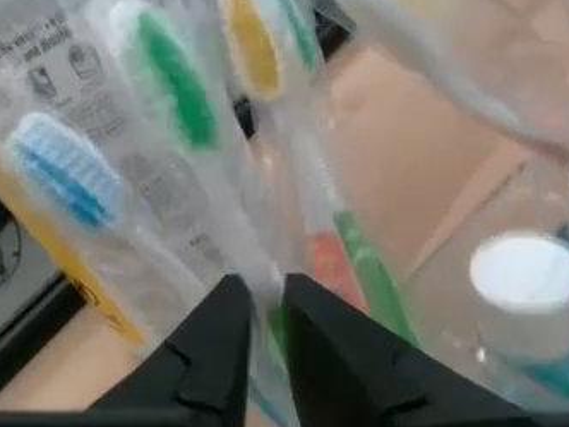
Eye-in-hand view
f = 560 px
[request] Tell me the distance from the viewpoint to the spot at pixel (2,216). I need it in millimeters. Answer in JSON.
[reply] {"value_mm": 2164}
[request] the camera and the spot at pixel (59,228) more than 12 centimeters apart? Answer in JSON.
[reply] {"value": true}
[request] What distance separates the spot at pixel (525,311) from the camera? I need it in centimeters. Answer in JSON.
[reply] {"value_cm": 12.5}
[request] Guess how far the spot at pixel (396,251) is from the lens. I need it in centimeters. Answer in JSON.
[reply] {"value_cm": 27.8}
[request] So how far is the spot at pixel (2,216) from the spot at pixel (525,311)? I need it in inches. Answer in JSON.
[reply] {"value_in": 93.5}
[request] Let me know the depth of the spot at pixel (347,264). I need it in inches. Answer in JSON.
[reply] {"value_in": 5.1}
